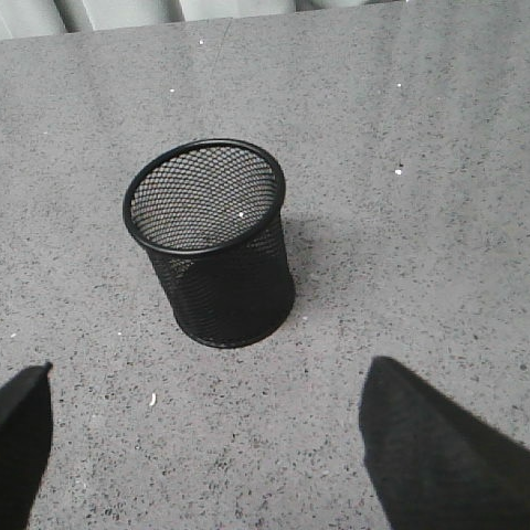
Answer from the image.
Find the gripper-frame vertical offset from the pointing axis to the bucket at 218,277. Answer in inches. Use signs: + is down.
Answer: 1.6
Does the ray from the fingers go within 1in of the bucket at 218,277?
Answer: No
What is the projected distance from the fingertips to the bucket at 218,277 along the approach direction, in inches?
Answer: 6.4
